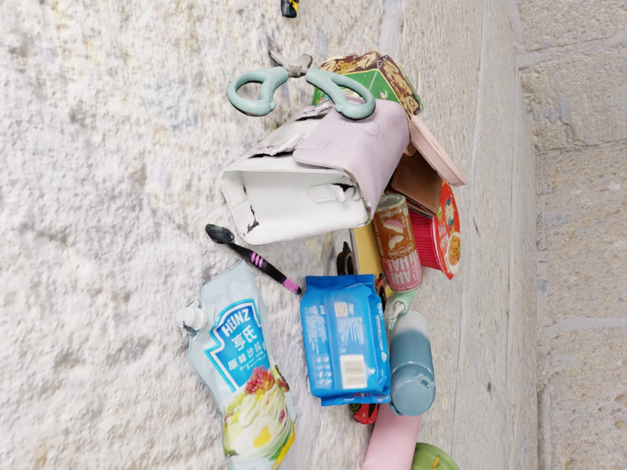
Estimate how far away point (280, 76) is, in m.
0.615
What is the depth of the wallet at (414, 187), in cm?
103.9
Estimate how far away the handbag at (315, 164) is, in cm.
62.8
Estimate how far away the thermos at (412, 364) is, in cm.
86.4
